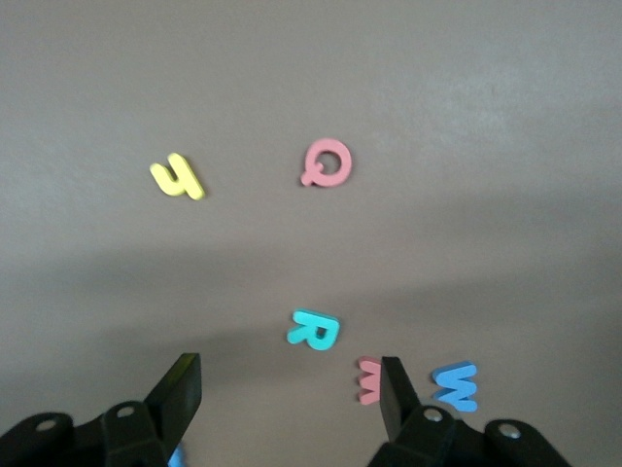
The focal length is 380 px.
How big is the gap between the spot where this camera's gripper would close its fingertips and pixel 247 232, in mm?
133

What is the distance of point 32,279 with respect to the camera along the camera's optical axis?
272mm

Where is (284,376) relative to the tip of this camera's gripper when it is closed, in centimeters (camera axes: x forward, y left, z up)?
(12.3, 1.2, -4.4)

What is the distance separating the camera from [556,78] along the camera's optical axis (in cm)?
26.6

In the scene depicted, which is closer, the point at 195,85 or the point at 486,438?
the point at 486,438

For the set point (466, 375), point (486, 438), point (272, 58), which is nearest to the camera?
point (486, 438)

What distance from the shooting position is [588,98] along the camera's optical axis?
269 millimetres

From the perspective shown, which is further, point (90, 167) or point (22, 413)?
point (22, 413)

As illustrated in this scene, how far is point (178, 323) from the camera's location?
0.917 ft

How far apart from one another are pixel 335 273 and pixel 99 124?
19.7cm

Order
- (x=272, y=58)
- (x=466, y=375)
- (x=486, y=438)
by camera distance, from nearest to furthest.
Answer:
(x=486, y=438)
(x=272, y=58)
(x=466, y=375)

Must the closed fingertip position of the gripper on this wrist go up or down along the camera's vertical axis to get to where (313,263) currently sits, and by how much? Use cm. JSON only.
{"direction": "up", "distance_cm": 4.4}

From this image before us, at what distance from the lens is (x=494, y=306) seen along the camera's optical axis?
0.286 m

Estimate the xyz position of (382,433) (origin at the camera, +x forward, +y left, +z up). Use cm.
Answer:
(29.7, -5.4, -15.5)

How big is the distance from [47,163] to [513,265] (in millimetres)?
346

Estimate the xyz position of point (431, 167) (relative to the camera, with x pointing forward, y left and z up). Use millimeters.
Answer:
(271, -85, 50)

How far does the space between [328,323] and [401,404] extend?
0.521 ft

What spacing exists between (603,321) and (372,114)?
24.0cm

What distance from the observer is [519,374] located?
11.57 inches

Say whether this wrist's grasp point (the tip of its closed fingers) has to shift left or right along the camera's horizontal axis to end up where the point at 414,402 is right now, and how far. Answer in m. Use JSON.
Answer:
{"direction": "right", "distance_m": 0.042}

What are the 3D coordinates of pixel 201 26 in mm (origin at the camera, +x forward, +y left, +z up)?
(254, 76, 143)

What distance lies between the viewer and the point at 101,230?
0.269 metres

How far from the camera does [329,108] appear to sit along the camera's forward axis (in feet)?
0.864

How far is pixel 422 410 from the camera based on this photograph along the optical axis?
4.42 inches

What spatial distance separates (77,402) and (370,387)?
0.735 feet

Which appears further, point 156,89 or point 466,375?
point 466,375

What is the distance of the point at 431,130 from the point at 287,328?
0.178m
